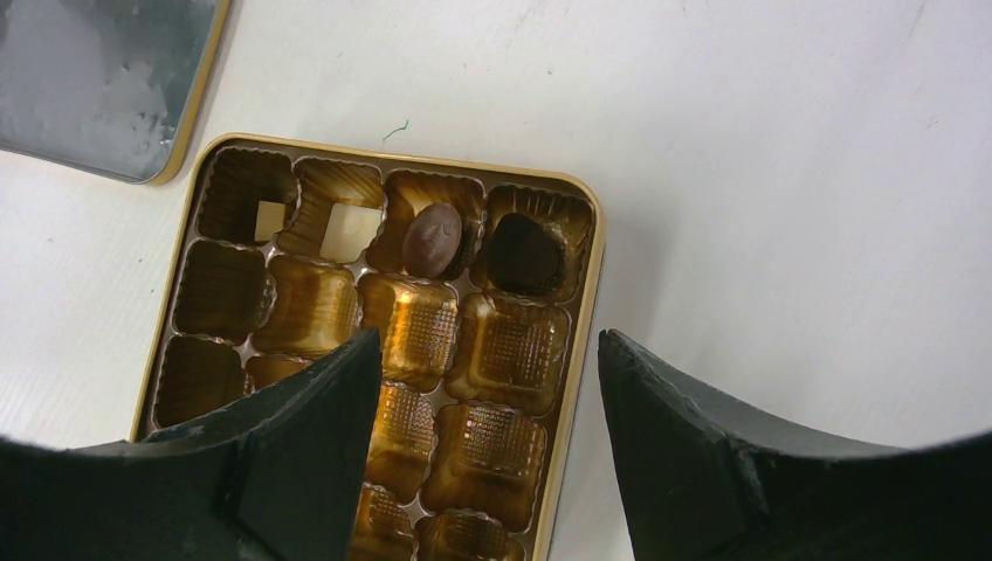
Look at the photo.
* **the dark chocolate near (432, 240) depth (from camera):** 0.221 metres
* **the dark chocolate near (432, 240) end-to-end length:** 0.033 metres
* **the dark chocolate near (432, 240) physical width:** 0.024 metres
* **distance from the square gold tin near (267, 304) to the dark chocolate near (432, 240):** 0.077 metres
